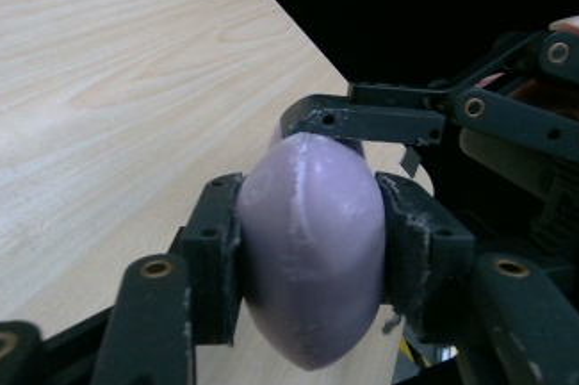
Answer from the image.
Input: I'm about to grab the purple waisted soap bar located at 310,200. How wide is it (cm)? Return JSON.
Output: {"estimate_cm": 2.8}
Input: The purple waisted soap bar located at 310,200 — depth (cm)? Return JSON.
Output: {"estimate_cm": 7.3}
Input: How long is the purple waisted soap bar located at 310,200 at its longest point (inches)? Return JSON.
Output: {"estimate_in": 1.9}
